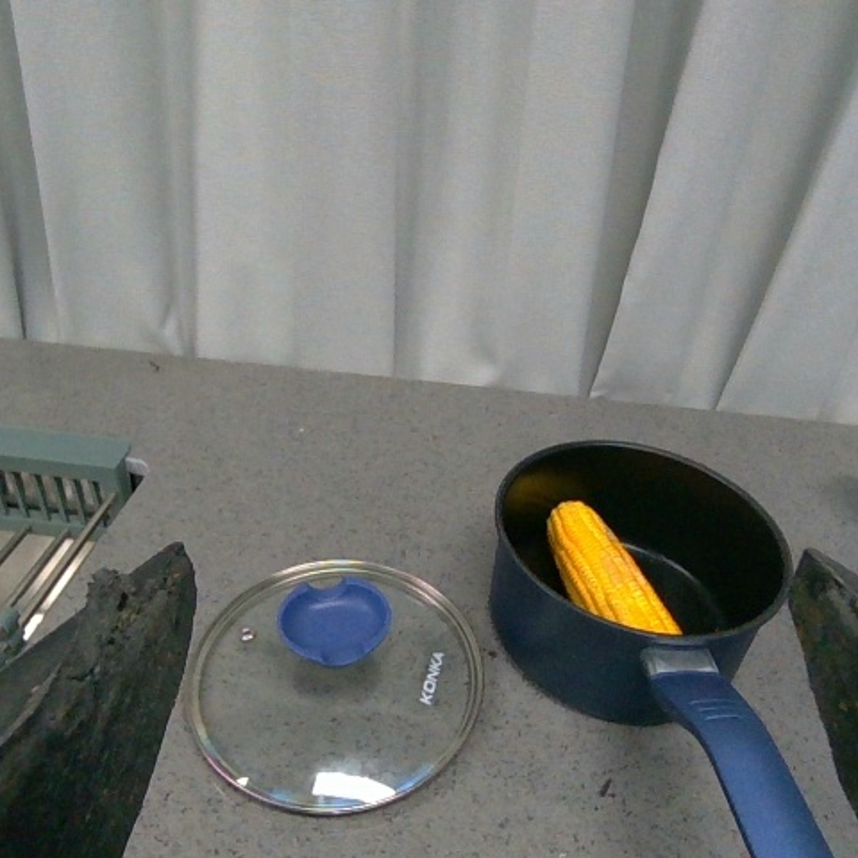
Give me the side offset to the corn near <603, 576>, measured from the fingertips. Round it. Right by 9 centimetres.
